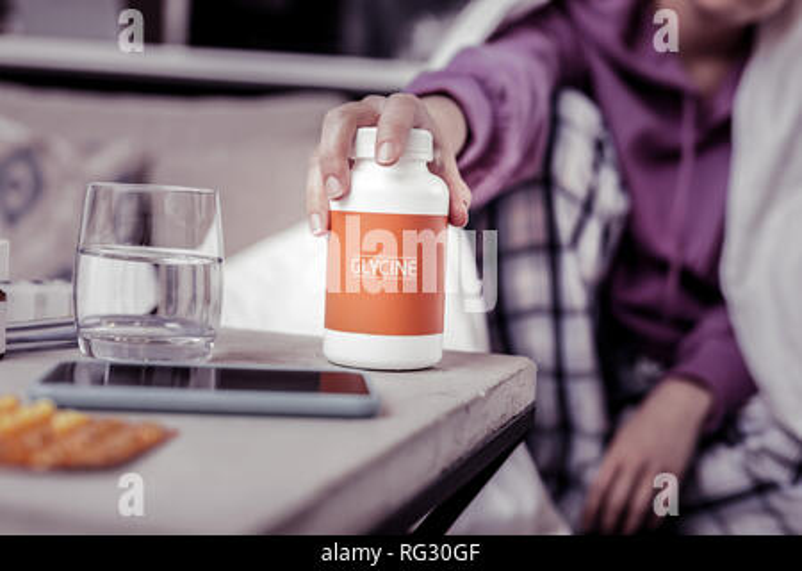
<question>Need depth of the white bottle cap at pixel 412,145 from the camera. (in millimeters)</question>
<answer>653 millimeters</answer>
<question>Tell me if the clear drinking glass at pixel 148,272 is beyond 1000 millimeters from the camera.</question>
<answer>nope</answer>
<question>What's the depth to the white plastic supplement bottle at pixel 387,261, in millimeters?</question>
<answer>657 millimeters</answer>
<question>Which is closer to where the photo was taken from, the point at 180,320 or the point at 97,446?</question>
<answer>the point at 97,446</answer>
<question>I want to know how far the point at 348,484 is from the camera. (in millimeters)</question>
<answer>497 millimeters</answer>
<question>What's the distance to the point at 389,181 from the camera position, in millimeters?</question>
<answer>651 millimeters</answer>
<question>dist the white plastic supplement bottle at pixel 387,261 to the clear drinking glass at pixel 148,272, in millimeters?</question>
<answer>122 millimeters</answer>
<question>If I drew a straight line from the point at 97,446 to the white bottle cap at pixel 412,145, how long would it be, in millimeters?</question>
<answer>241 millimeters</answer>
